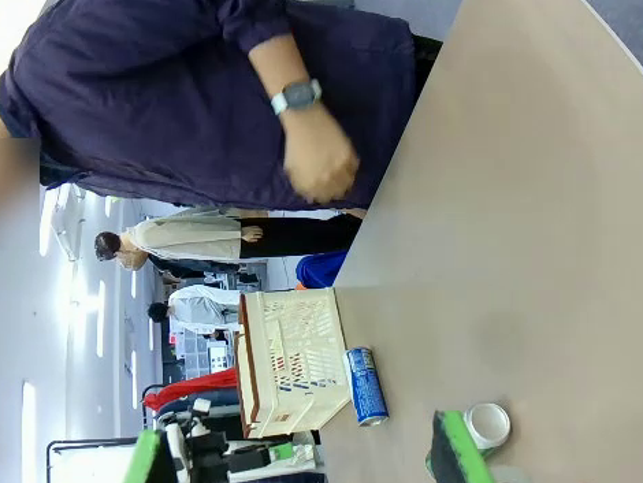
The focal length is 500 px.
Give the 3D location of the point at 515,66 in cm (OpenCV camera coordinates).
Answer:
(18.7, -17.2, 43.4)

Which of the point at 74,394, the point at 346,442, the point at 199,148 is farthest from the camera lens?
the point at 74,394

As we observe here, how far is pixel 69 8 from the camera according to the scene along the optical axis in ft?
1.942

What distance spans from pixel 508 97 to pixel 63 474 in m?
3.232

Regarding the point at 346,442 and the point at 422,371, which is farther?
the point at 346,442

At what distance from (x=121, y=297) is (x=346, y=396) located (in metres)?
5.474

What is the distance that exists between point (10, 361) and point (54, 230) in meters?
1.797

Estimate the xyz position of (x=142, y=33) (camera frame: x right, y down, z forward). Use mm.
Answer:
(-239, -285, 599)

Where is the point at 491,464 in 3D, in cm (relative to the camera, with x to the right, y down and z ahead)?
(19.4, 24.8, 49.2)

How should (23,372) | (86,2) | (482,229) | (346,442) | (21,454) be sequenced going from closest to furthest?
1. (482,229)
2. (86,2)
3. (346,442)
4. (21,454)
5. (23,372)

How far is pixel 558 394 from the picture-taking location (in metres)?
0.393

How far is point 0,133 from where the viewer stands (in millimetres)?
673

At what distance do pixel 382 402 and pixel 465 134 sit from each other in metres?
0.470

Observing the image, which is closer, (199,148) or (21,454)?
(199,148)

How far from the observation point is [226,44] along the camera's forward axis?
68.6 cm

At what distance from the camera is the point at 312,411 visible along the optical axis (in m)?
1.012

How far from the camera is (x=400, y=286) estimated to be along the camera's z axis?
0.737 metres

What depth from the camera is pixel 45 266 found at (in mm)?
4212

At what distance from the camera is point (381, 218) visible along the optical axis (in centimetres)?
79.7

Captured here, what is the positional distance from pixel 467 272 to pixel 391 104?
31.5cm

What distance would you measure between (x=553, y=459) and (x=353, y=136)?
533 millimetres

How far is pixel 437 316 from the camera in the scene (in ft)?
2.044

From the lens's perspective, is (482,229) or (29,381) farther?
(29,381)
